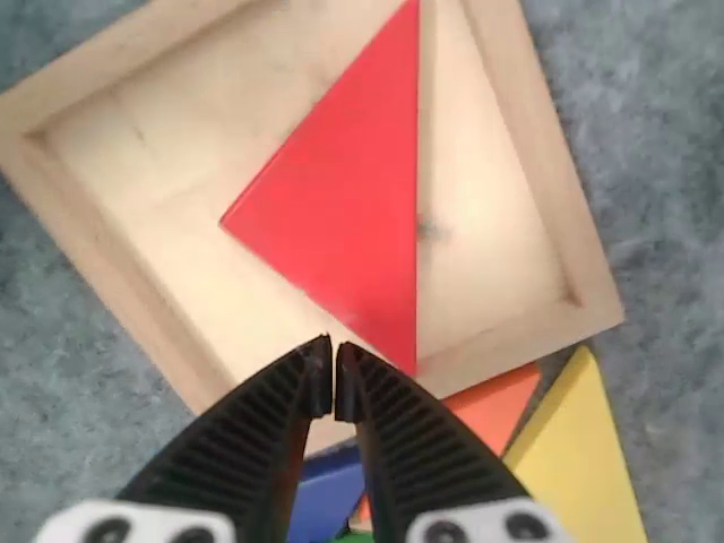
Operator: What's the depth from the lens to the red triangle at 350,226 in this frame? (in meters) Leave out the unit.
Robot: 0.129
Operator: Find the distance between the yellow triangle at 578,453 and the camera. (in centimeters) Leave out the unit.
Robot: 15.7
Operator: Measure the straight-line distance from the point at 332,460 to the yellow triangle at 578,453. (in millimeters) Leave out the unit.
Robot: 75
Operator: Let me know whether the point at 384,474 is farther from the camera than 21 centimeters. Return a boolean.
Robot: false
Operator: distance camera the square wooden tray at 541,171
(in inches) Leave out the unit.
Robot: 4.8
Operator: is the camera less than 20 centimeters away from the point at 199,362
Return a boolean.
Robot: true
